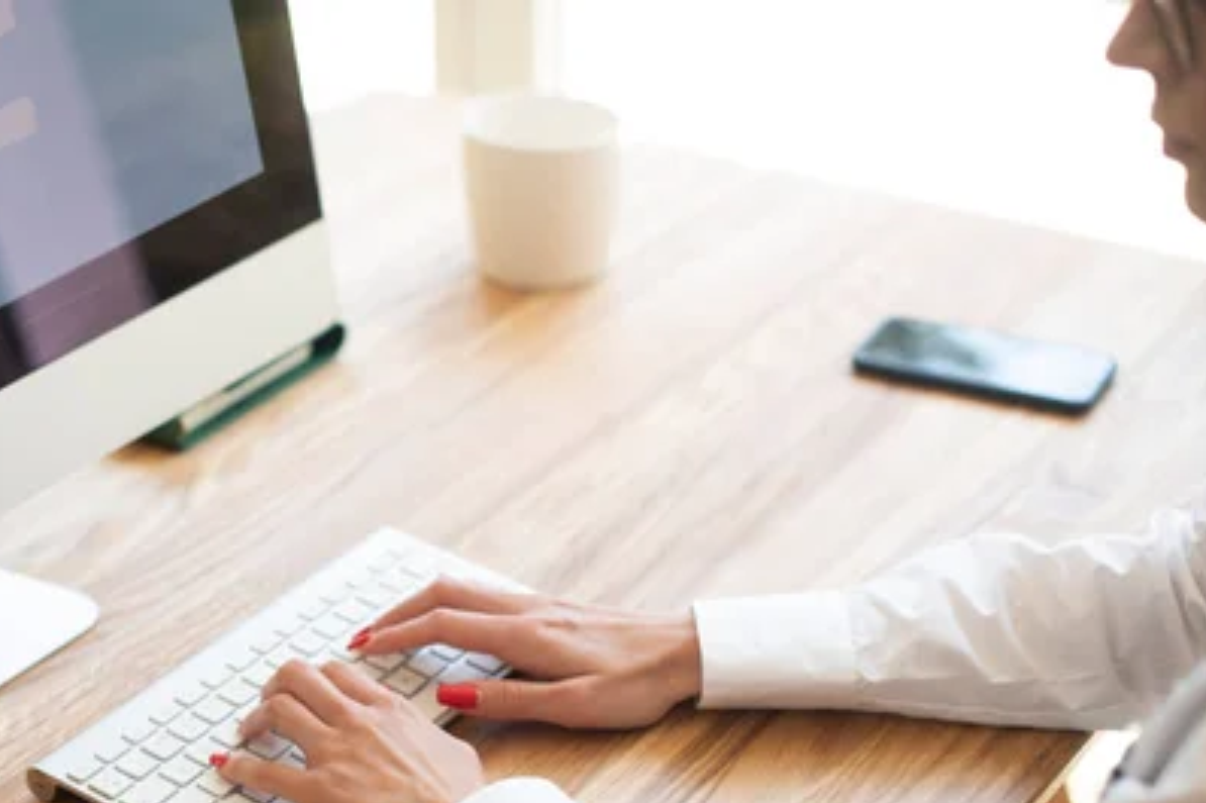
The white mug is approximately 0.09 metres in width.
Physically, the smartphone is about 0.14 metres in length.
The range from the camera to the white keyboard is 1.26 metres.
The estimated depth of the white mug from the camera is 1.55 metres.
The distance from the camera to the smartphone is 1.46 metres.
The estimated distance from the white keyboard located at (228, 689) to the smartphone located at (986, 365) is 0.50 metres.
